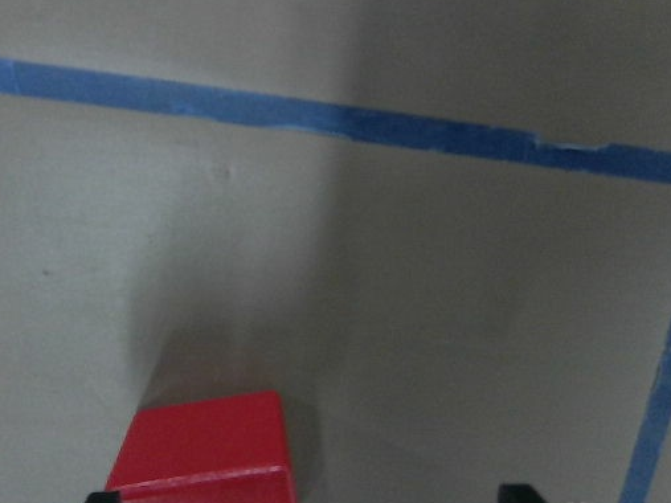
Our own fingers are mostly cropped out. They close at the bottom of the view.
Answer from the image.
[INFO] the red block at [203, 474] vertical misalignment, end effector frame: 1.0 cm up
[INFO] lateral correction for the red block at [203, 474]: 2.6 cm to the left
